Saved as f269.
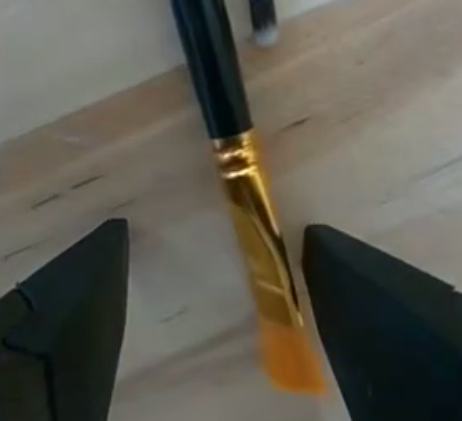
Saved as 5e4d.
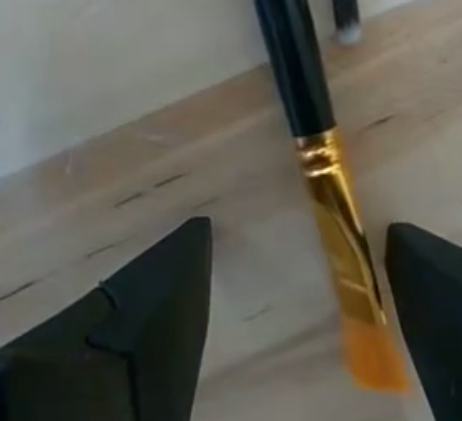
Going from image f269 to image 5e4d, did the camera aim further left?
yes

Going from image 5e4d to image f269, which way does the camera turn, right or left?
right

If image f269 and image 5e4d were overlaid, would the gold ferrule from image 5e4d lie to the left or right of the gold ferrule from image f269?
right

